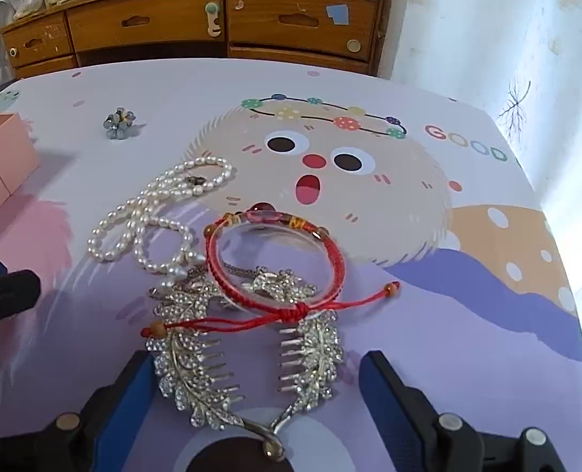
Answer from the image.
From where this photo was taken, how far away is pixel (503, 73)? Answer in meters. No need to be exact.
That's 0.27 meters.
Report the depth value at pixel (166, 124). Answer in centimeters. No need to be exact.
23 centimeters from the camera.
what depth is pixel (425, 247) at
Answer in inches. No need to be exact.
7 inches from the camera.
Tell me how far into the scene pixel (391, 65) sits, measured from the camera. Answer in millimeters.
The depth is 410 millimeters.
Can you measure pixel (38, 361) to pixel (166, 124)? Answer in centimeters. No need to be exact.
Roughly 19 centimeters.
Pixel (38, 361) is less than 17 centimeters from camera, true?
yes
